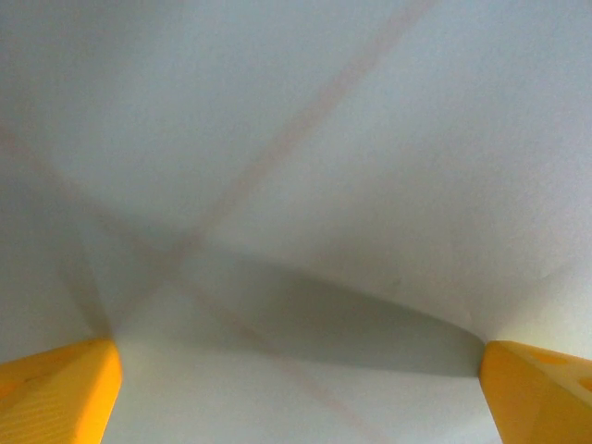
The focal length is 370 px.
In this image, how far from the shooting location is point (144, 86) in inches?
2.88

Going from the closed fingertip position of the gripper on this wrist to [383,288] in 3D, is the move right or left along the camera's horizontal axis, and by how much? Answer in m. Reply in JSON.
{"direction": "right", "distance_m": 0.020}

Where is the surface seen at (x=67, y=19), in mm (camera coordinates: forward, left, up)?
(69, 43, 39)

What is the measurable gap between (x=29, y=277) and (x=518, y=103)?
11.7 centimetres

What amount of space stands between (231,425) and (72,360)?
4.8 cm

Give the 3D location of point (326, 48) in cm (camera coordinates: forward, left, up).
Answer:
(7.1, -0.6, 3.4)

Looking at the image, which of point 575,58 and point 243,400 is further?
point 243,400

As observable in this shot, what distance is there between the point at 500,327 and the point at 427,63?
6.6 centimetres

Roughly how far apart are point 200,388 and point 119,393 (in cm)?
2.2

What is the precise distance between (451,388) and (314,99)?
3.26 inches

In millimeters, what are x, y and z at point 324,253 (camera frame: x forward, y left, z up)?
(85, -7, -7)

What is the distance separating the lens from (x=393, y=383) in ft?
0.32

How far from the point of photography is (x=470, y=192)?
3.14 inches

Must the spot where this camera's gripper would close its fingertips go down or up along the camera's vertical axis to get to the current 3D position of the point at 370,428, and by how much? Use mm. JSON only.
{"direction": "down", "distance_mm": 24}

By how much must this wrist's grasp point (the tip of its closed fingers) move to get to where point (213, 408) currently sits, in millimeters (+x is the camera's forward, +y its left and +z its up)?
(7, 24, -17)

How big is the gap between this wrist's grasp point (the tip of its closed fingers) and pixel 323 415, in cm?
2.2

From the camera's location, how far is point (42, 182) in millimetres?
80

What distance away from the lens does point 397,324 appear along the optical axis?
0.09 metres

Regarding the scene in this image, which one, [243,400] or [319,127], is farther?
[243,400]

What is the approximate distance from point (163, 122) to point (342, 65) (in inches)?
1.51

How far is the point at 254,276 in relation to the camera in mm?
87

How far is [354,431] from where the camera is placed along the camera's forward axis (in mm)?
103

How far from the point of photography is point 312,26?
69 millimetres

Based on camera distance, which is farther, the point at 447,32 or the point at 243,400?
the point at 243,400

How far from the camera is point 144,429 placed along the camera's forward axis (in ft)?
0.34
